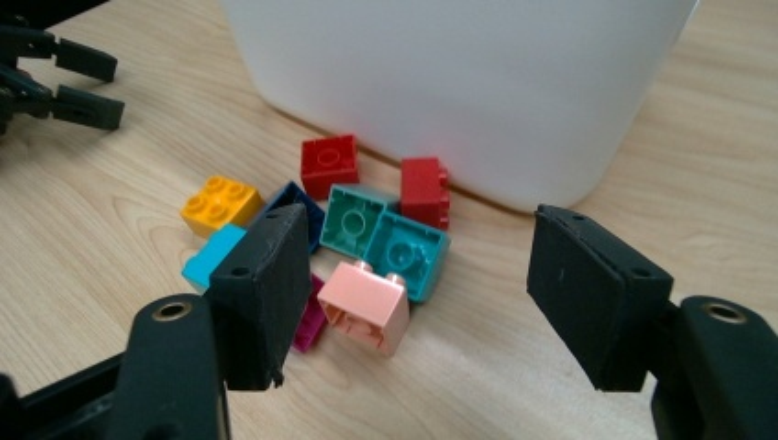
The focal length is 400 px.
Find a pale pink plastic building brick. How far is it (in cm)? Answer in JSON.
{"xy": [364, 297], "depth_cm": 15.8}
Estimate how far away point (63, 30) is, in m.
0.431
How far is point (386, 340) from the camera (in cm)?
16.0
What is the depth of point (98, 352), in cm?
18.9
